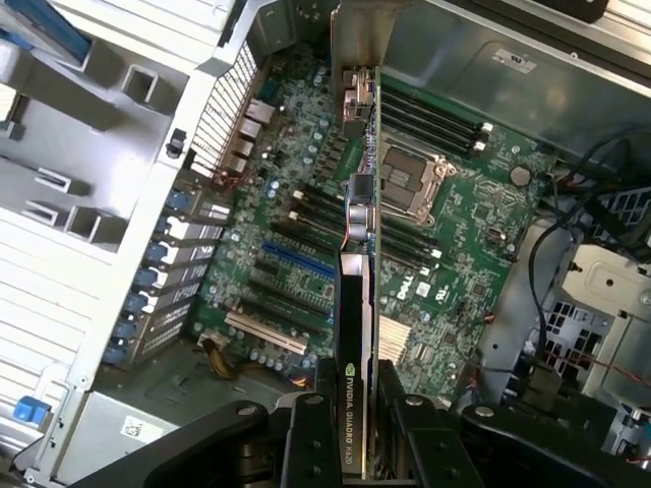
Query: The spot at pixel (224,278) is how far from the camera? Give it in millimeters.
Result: The depth is 409 mm.
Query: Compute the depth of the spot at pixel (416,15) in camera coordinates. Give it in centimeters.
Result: Estimated at 29.2 cm.
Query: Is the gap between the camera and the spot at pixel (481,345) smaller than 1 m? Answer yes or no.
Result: yes
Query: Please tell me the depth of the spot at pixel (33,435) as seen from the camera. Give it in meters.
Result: Looks like 0.429 m.
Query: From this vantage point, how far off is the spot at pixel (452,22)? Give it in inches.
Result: The spot at pixel (452,22) sits about 11.1 in away.
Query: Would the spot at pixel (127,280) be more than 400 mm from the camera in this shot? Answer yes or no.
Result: no
